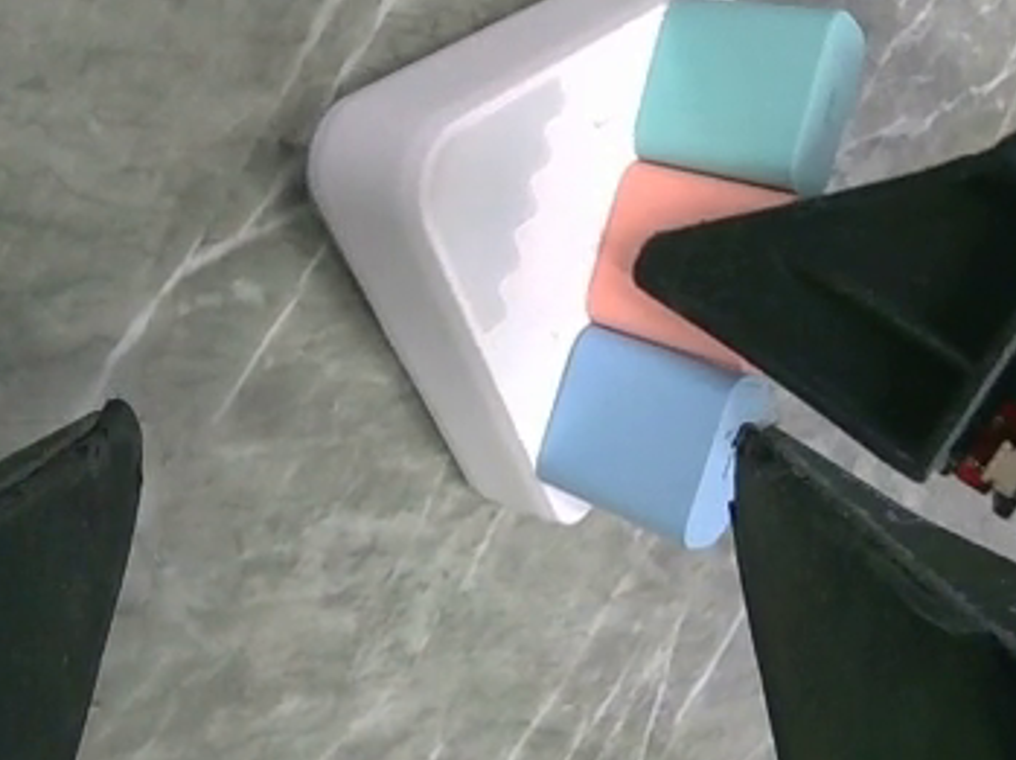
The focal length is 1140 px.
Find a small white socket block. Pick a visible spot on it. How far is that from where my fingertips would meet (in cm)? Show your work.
Where the fingertips would meet: pixel (433, 443), depth ~ 14.9 cm
Small white socket block: pixel (461, 176), depth ~ 23.6 cm
Forward = object depth - fingertip depth = 23.6 - 14.9 = 8.7 cm
Right of the fingertips ~ 0.2 cm
Down from the fingertips ~ -4.5 cm
Straight-line distance = sqrt(forward**2 + right**2 + down**2) = sqrt(8.7**2 + 0.2**2 + (-4.5)**2) = 9.8 cm
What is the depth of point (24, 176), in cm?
21.8
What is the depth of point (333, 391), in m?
0.281
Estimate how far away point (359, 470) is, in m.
0.293
